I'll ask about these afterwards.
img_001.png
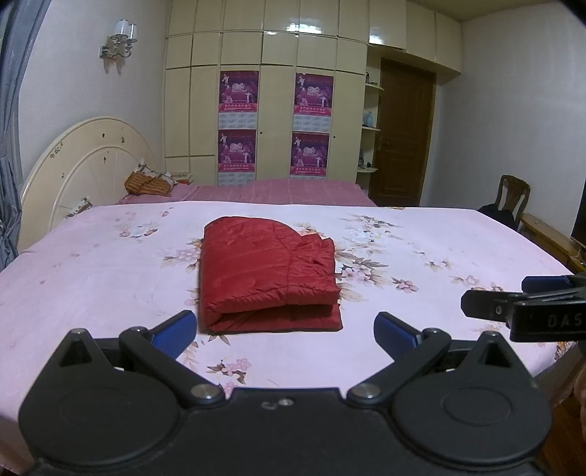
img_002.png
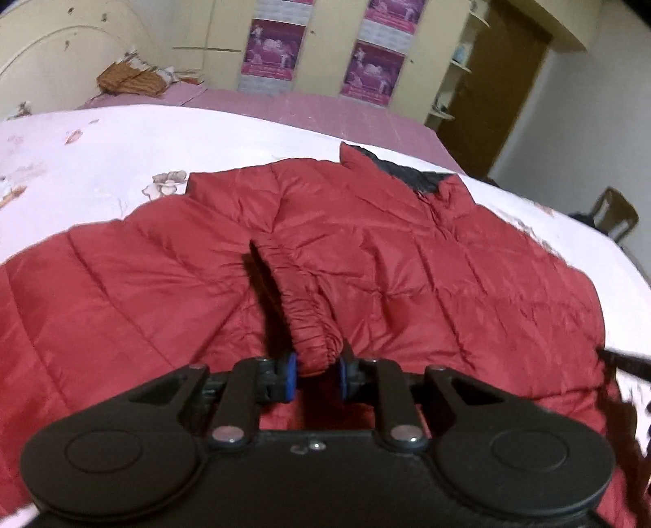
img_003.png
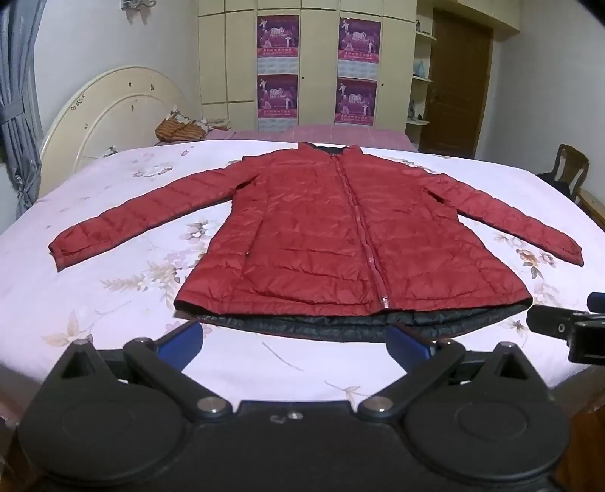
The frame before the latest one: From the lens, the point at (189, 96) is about 129 cm away.
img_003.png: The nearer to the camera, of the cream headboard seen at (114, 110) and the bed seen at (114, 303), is the bed.
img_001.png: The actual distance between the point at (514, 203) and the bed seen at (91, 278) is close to 293 cm.
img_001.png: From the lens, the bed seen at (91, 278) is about 45 cm away.
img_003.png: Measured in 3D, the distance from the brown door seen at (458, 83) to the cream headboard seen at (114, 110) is 337 cm.
